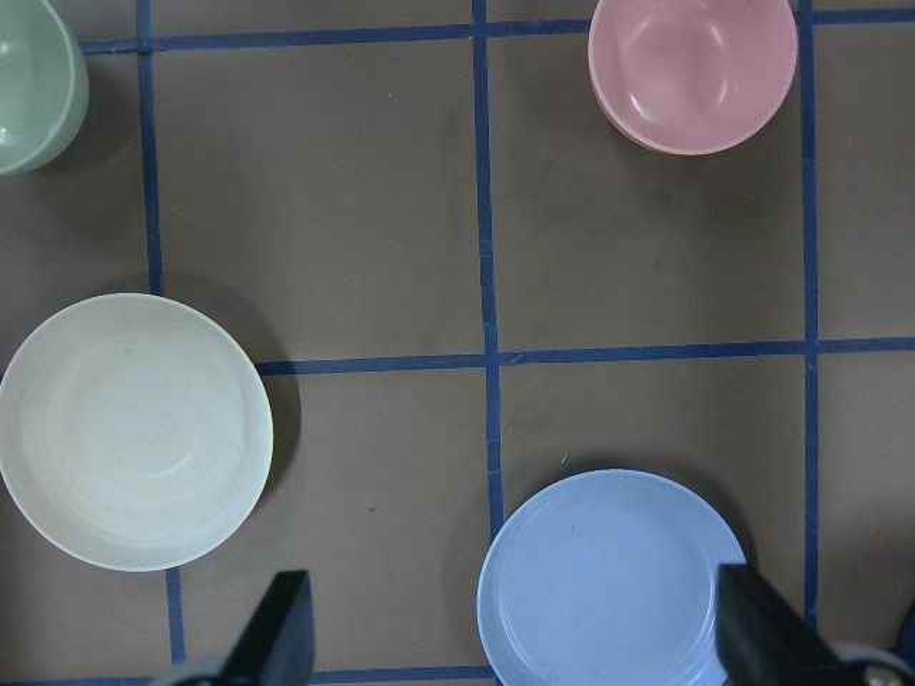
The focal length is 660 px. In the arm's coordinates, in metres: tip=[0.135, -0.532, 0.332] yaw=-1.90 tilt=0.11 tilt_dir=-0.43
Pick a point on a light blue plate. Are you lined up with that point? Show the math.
Light blue plate: pixel (595, 596)
Where the gripper would land: (476, 425)
Gap right in the image ≈ 0.087 m
Gap up in the image ≈ -0.132 m
Image right, in the arm's axes = (cos(yaw), sin(yaw)) = (cos(-1.90), sin(-1.90)) = (-0.323, -0.946)
Image up, in the arm's axes = (-sin(yaw), cos(yaw)) = (0.946, -0.323)
Move = gap right · image right + gap up · image up = 0.087 · (-0.323, -0.946) + (-0.132) · (0.946, -0.323) = (-0.153, -0.040) m
Target = tip + move = (0.135, -0.532) + (-0.153, -0.040) = (-0.018, -0.572) m
Distance to move = √((-0.153)² + (-0.040)²) = 0.158 m
Lined up (within 0.02 m)? 0.158 ≥ 0.02, so no
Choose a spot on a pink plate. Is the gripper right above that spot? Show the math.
Pink plate: pixel (691, 75)
Where the gripper would land: (476, 425)
Gap right in the image ≈ 0.160 m
Gap up in the image ≈ 0.251 m
Image right, in the arm's axes = (cos(yaw), sin(yaw)) = (cos(-1.90), sin(-1.90)) = (-0.323, -0.946)
Image up, in the arm's axes = (-sin(yaw), cos(yaw)) = (0.946, -0.323)
Move = gap right · image right + gap up · image up = 0.160 · (-0.323, -0.946) + 0.251 · (0.946, -0.323) = (0.186, -0.232) m
Target = tip + move = (0.135, -0.532) + (0.186, -0.232) = (0.321, -0.764) m
Distance to move = √(0.186² + (-0.232)²) = 0.297 m
Lined up (within 0.02 m)? 0.297 ≥ 0.02, so no
